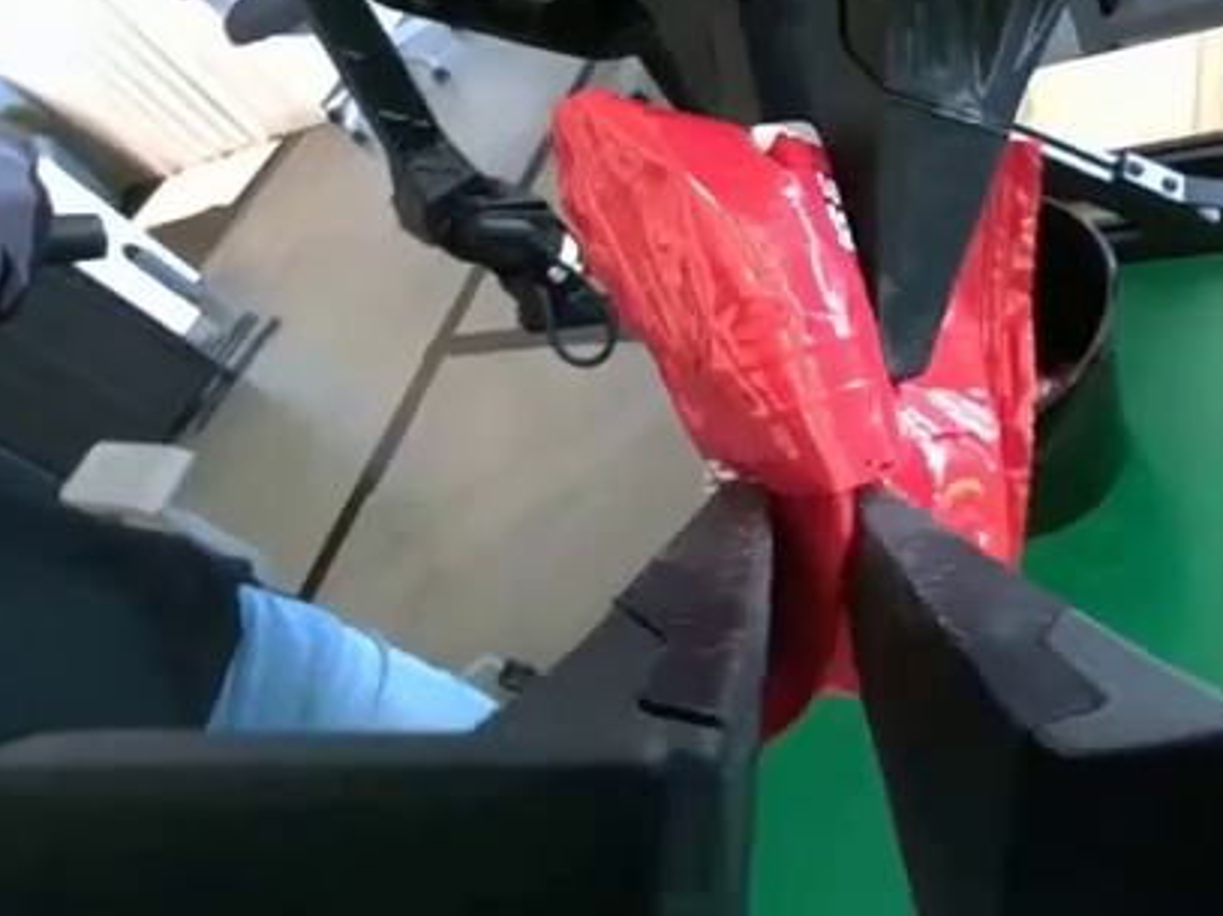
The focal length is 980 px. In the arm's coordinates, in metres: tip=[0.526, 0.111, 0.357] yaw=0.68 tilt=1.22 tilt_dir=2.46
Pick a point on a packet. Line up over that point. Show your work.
Packet: pixel (770, 313)
Spot straight below the gripper: (826, 534)
Error right in the picture ~ 0.006 m, ignoring height (the point only appears left of the landing spot because of the viewpoint)
Error up in the picture ~ 0.009 m
Picture right, in the arm's axes = (cos(yaw), sin(yaw)) = (cos(0.68), sin(0.68)) = (0.778, 0.629)
Picture up, in the arm's axes = (-sin(yaw), cos(yaw)) = (-0.629, 0.778)
Move = error right * picture right + error up * picture up = 0.006 * (0.778, 0.629) + 0.009 * (-0.629, 0.778) = (-0.001, 0.011) m
Target = tip + move = (0.526, 0.111) + (-0.001, 0.011) = (0.525, 0.122) m
Length of the move = sqrt((-0.001)**2 + 0.011**2) = 0.011 m
Lined up before the move (within 0.02 m)? 0.011 < 0.02, so yes
